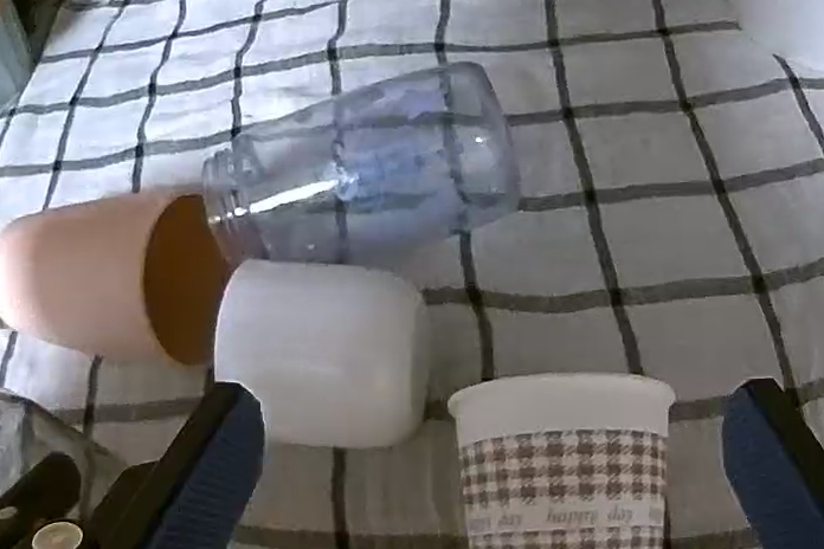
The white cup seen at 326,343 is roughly 7.2 cm across.
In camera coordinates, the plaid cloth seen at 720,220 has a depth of 31.2 cm.
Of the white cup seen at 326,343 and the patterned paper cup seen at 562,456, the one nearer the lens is the patterned paper cup.
